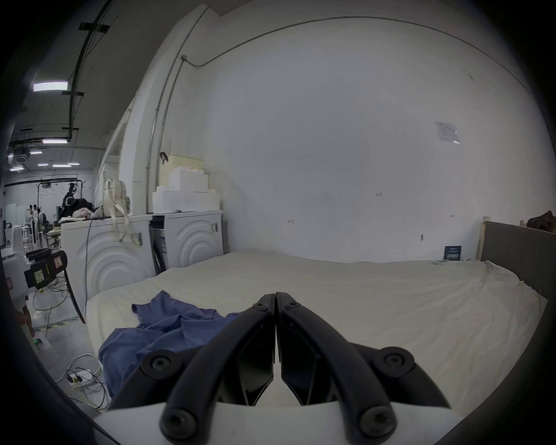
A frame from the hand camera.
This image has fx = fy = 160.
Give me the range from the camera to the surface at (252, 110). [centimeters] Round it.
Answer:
130 centimeters
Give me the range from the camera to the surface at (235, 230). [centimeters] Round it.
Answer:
149 centimeters
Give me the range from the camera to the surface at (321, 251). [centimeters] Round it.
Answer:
117 centimeters
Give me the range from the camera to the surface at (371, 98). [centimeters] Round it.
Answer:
88 centimeters
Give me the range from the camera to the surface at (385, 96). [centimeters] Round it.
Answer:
83 centimeters
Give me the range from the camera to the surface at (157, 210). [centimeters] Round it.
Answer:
92 centimeters
